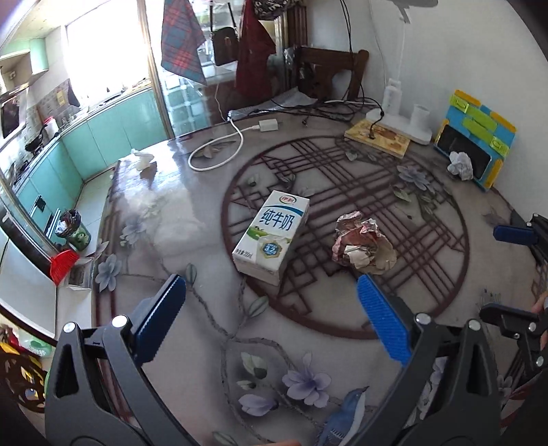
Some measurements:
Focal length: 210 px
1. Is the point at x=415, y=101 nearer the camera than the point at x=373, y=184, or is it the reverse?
Closer: the point at x=373, y=184
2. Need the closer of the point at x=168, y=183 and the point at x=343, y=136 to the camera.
Closer: the point at x=168, y=183
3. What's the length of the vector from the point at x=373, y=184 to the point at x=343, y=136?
Just about 0.182 m.
